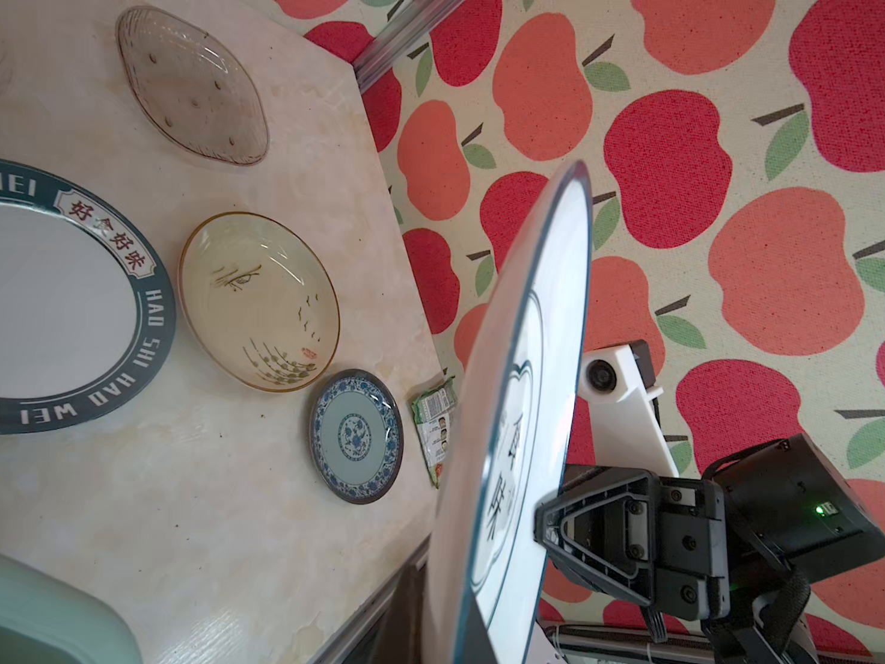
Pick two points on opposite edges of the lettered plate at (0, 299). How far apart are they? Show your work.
Real span ~ 18.2 cm
Edges: (19, 164), (19, 433)
Span in the image = 433 - 164 = 269 px
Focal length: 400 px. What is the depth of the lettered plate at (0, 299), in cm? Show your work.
Distance = focal length * real span / span in the image = 400 * 18.2 / 269 = 27.1 cm
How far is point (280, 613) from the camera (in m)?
0.380
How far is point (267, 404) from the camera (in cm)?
42.2
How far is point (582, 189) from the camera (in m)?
0.123
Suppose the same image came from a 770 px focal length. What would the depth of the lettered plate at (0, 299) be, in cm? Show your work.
Distance = focal length * real span / span in the image = 770 * 18.2 / 269 = 52.1 cm
